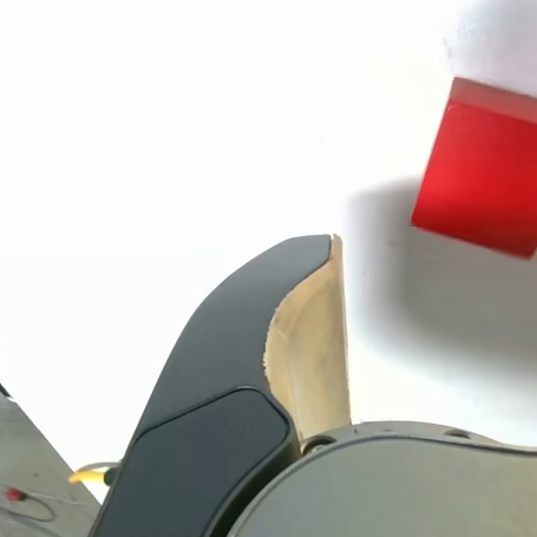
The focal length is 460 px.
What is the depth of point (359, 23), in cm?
15.5
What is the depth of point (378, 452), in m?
0.059
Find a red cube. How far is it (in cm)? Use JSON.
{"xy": [499, 165], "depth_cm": 13.1}
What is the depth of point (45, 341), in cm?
30.0
